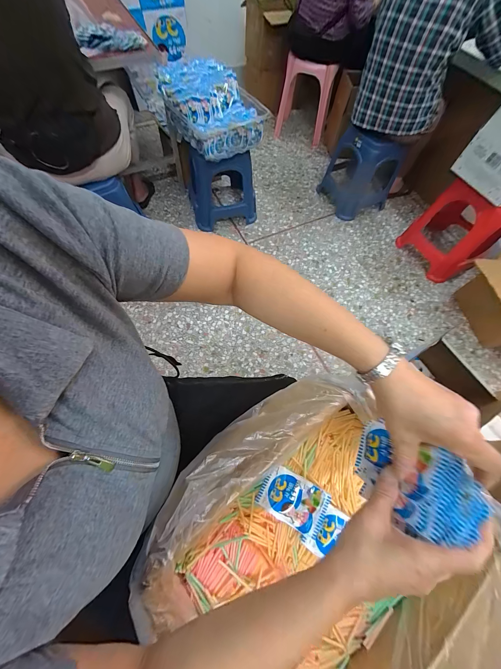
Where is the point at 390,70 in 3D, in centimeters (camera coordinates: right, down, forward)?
(60.5, -113.6, 106.8)

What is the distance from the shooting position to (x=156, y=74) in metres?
1.080

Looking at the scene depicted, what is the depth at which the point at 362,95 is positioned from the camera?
1.187m

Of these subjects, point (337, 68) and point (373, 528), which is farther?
point (337, 68)

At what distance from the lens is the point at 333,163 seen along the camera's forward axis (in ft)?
5.769

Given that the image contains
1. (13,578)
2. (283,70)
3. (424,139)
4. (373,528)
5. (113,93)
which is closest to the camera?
(13,578)

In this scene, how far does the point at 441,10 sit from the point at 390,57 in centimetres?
18.2

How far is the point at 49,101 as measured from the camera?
0.730 m

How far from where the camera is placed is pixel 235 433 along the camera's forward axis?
39.9 centimetres

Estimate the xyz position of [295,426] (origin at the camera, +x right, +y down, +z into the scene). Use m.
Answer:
(0.070, 0.142, 0.384)

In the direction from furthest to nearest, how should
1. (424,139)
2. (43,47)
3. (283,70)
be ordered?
1. (283,70)
2. (424,139)
3. (43,47)

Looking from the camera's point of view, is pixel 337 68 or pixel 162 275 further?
pixel 337 68

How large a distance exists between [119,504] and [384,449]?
0.936 ft

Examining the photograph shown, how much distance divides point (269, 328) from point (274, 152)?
5.036 feet

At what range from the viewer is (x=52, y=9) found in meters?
0.696

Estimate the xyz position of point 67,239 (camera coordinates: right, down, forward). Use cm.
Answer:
(-13.1, -6.8, 17.6)

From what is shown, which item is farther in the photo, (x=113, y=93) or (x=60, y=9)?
(x=113, y=93)

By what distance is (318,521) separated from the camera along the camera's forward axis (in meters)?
0.390

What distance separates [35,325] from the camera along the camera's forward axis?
0.165 metres

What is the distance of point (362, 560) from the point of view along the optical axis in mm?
230

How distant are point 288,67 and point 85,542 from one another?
2.558m

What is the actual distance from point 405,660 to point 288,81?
2.702 metres

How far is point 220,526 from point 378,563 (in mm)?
250
